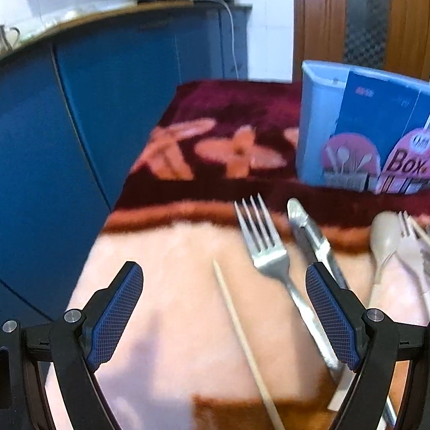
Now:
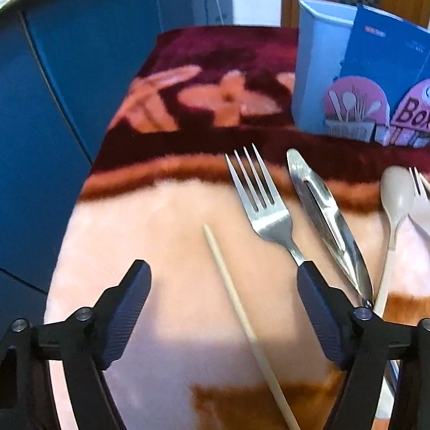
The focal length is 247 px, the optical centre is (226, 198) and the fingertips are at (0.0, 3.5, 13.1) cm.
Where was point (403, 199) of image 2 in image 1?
[390, 240]
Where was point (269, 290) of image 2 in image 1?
[267, 317]
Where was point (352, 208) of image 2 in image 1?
[343, 249]
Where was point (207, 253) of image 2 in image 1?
[214, 283]
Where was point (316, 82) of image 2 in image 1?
[315, 139]
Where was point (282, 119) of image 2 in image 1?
[286, 172]
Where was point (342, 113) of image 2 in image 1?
[337, 166]
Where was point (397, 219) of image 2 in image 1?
[384, 259]
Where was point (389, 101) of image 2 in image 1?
[379, 153]
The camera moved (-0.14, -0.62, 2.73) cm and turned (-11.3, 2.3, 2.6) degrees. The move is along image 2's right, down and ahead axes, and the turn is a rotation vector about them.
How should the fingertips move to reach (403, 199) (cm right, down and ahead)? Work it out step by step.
Match in image 1: (390, 240)
Lens distortion: too large to triangulate
Depth by eye: about 14.0 cm
Right of the camera: about 12.3 cm
Down from the camera: about 0.0 cm
From the fingertips = (right, down, depth) - fingertips = (12.3, 0.0, 14.0) - (0.0, 3.5, 13.1) = (12.3, -3.5, 0.9) cm
Would the fingertips close on that exact spot? no
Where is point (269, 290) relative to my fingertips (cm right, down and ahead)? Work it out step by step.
Match in image 1: (267, 317)
Lens distortion: too large to triangulate
Depth by eye: about 12.9 cm
Right of the camera: about 2.4 cm
Down from the camera: about 5.1 cm
From the fingertips = (right, down, depth) - fingertips = (2.4, 5.1, 12.9) - (0.0, 3.5, 13.1) = (2.4, 1.6, -0.2) cm
Would the fingertips close on that exact spot? maybe
